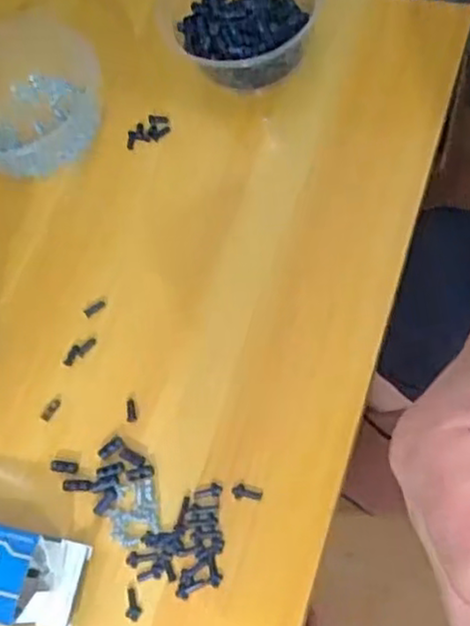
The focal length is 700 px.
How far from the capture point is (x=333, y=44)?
0.57m

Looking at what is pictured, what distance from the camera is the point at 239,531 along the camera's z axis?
0.46 metres

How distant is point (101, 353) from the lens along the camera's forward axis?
0.53 meters

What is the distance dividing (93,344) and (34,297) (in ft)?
0.20

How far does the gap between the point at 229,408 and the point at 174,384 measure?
0.05 metres

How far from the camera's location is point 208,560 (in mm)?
455

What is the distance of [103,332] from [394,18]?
35.4cm

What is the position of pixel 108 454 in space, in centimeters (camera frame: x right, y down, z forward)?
(-8.5, 9.9, 49.4)

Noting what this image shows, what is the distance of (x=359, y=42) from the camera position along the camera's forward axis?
1.891ft

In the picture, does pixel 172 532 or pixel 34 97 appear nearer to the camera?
pixel 172 532

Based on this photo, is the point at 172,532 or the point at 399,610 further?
the point at 399,610

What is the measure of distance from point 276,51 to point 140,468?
0.32 meters

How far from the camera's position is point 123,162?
596mm

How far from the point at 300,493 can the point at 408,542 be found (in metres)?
0.49

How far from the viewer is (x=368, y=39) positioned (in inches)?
22.79

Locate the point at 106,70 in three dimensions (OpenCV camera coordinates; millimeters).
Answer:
(-105, -202, 609)

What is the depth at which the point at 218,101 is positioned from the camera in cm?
58.8

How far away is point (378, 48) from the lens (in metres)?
0.59

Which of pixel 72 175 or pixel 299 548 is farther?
pixel 72 175

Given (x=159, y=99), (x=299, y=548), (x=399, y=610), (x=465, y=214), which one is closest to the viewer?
(x=299, y=548)

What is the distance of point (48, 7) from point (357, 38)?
0.29 m

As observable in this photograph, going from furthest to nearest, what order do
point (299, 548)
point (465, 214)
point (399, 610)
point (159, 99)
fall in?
point (399, 610), point (159, 99), point (465, 214), point (299, 548)

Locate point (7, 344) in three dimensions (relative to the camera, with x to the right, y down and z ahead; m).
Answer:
(-0.167, 0.024, 0.545)
